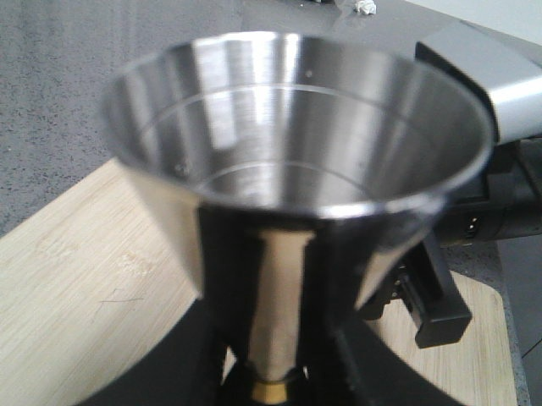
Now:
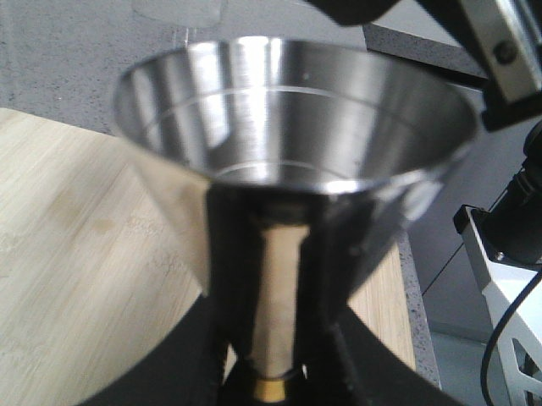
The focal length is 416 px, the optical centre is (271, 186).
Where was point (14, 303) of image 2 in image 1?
[148, 325]
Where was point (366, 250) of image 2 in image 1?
on the gripper
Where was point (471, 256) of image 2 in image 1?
out of view
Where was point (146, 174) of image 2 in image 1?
moved
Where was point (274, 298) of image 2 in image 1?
moved
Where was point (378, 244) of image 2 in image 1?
on the gripper
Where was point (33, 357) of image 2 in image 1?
hidden
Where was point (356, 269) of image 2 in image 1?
on the gripper
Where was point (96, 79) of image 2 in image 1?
hidden
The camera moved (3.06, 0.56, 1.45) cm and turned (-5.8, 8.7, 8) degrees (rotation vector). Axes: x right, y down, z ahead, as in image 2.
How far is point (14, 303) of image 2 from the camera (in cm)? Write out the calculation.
Match in image 1: (148, 325)
Lens distortion: small
Without the rotation = (148, 325) rotated by (5.8, -8.7, -8) degrees = (99, 306)
Shift in x = 99 - 14 = 85 px
Pixels from centre = 99 - 271 = -172 px
Depth = (focal length * move right - pixels from centre * move ahead) / shift = (416 * 3.06 - (-172) * 1.45) / 85 = (1272.96 - (-249.4)) / 85 = 1522.36 / 85 = 17.9 cm
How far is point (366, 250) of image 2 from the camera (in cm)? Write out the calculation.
Match in image 1: it moves with the camera, so can't triangulate
Depth by eye ≈ 6.3 cm
